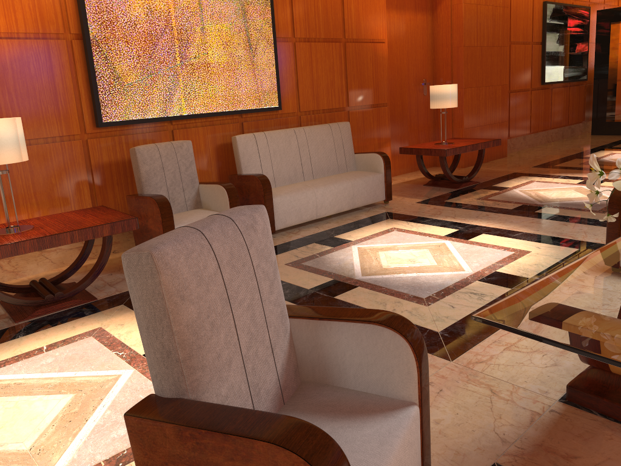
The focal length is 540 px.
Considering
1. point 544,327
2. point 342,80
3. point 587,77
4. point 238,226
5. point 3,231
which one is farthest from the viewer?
point 587,77

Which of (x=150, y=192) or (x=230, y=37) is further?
(x=230, y=37)

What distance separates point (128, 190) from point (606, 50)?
1015 centimetres

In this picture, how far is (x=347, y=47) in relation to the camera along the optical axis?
21.1 ft

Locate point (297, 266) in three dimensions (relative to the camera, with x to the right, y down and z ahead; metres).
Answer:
(-0.10, 0.42, 4.15)

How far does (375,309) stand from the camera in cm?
175

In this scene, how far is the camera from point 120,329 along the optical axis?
321cm

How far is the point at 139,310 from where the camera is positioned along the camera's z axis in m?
1.33

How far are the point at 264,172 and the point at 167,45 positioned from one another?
147 cm

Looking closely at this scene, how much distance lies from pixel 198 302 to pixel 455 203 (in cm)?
490

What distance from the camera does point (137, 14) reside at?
182 inches

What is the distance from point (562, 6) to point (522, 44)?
1.55 meters

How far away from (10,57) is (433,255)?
3559 mm

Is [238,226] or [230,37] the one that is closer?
[238,226]

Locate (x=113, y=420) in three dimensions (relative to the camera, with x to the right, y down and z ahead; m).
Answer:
(-0.84, 0.89, 2.29)

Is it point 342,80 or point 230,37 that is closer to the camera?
point 230,37

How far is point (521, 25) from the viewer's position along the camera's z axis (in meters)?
9.19

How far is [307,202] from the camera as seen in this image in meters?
5.22

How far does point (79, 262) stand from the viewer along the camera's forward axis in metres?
4.01

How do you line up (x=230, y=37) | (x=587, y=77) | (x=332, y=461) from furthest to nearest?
(x=587, y=77) → (x=230, y=37) → (x=332, y=461)

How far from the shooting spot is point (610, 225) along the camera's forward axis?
3.47 meters

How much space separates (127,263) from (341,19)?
18.4 feet

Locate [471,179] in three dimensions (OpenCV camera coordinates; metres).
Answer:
(2.07, -0.41, 6.92)
